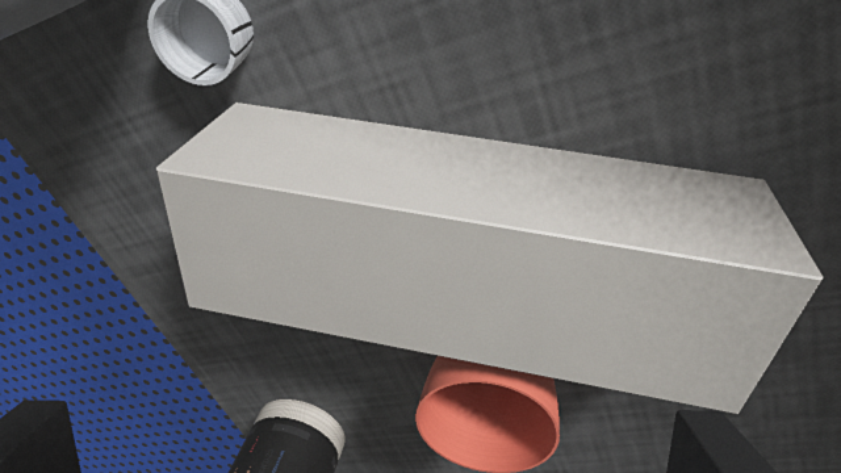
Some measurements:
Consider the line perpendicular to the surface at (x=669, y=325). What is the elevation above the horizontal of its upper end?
90 deg.
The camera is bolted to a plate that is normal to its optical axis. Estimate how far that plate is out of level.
37 deg.
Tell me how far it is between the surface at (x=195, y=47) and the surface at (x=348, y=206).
0.115 m.
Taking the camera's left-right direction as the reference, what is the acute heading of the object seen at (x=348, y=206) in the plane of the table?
4 deg.
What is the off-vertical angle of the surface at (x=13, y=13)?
2 deg.
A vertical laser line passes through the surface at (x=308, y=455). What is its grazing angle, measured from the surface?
0 deg.
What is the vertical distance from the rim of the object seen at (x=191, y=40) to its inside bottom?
0.017 m.
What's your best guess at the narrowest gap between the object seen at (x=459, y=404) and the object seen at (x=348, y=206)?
0.012 m.
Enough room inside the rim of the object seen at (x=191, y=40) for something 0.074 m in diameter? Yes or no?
No.
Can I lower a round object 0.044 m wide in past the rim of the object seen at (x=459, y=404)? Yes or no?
Yes.
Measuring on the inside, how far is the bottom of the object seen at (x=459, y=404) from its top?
0.060 m.
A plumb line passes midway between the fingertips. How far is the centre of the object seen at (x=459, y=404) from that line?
0.147 m.
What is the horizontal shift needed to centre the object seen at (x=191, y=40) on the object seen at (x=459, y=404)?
0.212 m.
